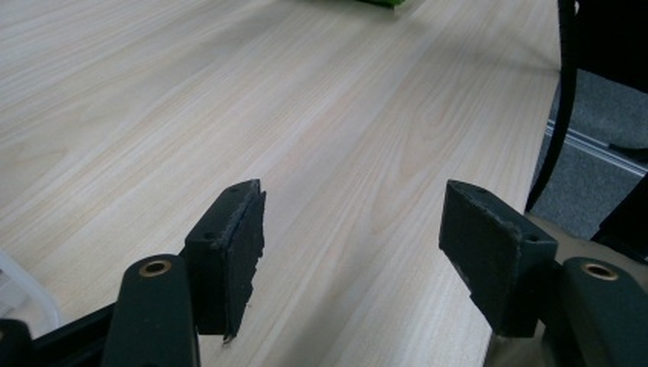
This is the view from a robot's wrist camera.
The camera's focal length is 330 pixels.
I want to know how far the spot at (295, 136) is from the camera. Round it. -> Close to 21 centimeters.
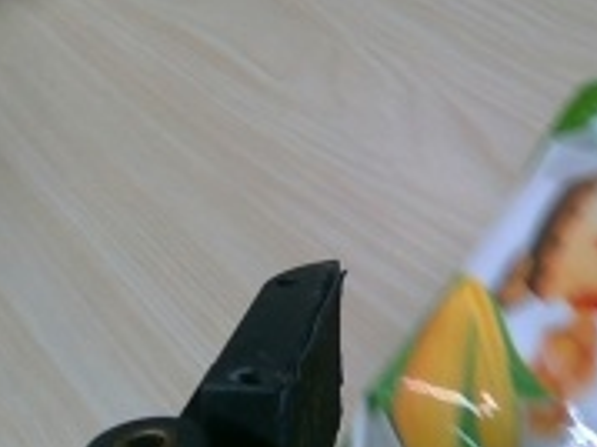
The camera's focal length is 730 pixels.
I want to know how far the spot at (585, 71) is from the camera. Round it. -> Close to 23 centimeters.
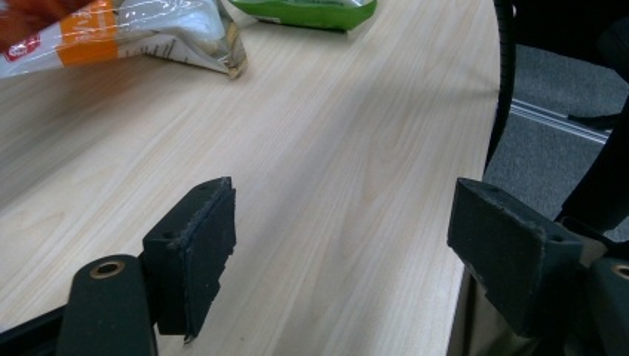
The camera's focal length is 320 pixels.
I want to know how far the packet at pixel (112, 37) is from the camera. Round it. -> Close to 23 centimeters.
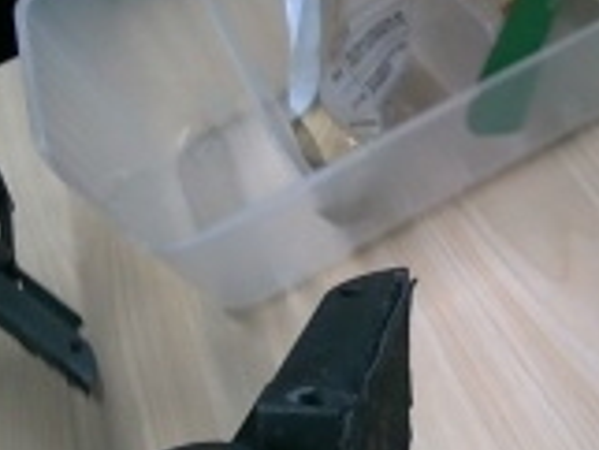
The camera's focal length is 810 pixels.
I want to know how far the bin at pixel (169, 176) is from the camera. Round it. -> Close to 39 centimeters.
